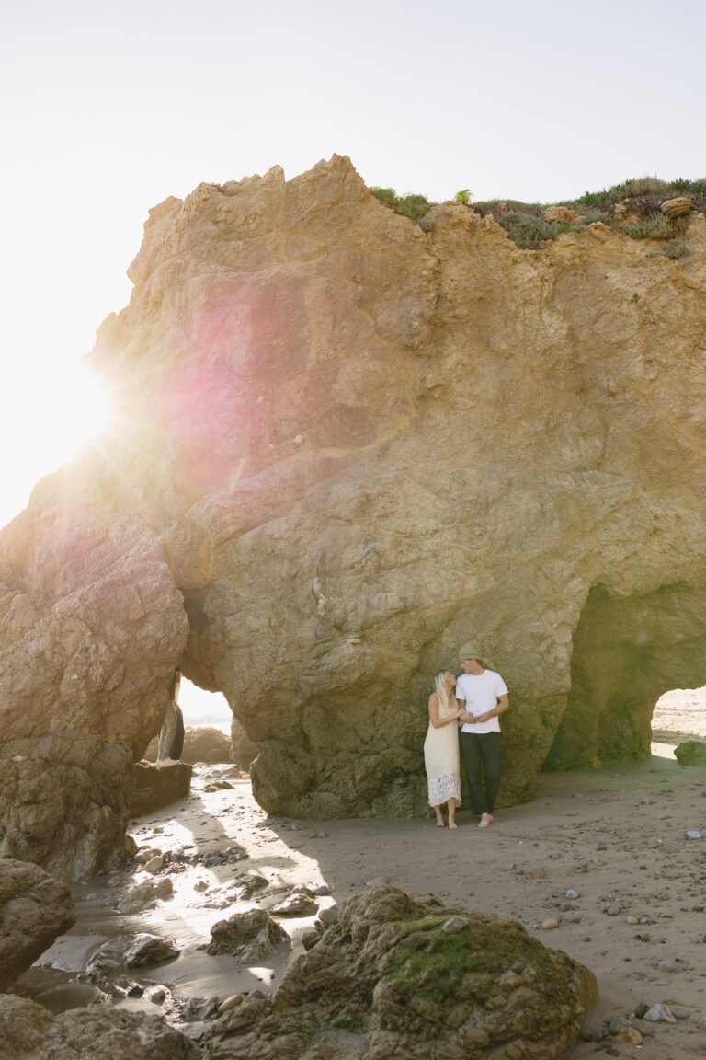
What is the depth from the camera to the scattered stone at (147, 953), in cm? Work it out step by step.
Opposite edges: (123, 959), (178, 949)
True span across the view ~ 34.7 cm
Span in pixels = sqrt((178 - 123)**2 + (959 - 949)**2) = 56 px
Focal length ~ 740 px
Distance from the camera = focal length * true span / span in pixels = 740 * 34.7 / 56 = 458.5 cm
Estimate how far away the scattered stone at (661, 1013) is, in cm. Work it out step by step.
Opposite edges: (642, 1016), (675, 1018)
True span across the view ~ 13.8 cm
Span in pixels = sqrt((675 - 642)**2 + (1018 - 1016)**2) = 33 px
Distance from the camera = focal length * true span / span in pixels = 740 * 13.8 / 33 = 309.5 cm
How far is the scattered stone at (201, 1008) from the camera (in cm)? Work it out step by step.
Opposite edges: (182, 1010), (218, 1007)
True span across the view ~ 18.2 cm
Span in pixels = sqrt((218 - 182)**2 + (1010 - 1007)**2) = 36 px
Distance from the camera = focal length * true span / span in pixels = 740 * 18.2 / 36 = 374.1 cm
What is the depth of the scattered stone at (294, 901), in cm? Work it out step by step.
Opposite edges: (270, 912), (318, 909)
True span across the view ~ 33.1 cm
Span in pixels = sqrt((318 - 270)**2 + (912 - 909)**2) = 48 px
Distance from the camera = focal length * true span / span in pixels = 740 * 33.1 / 48 = 510.3 cm
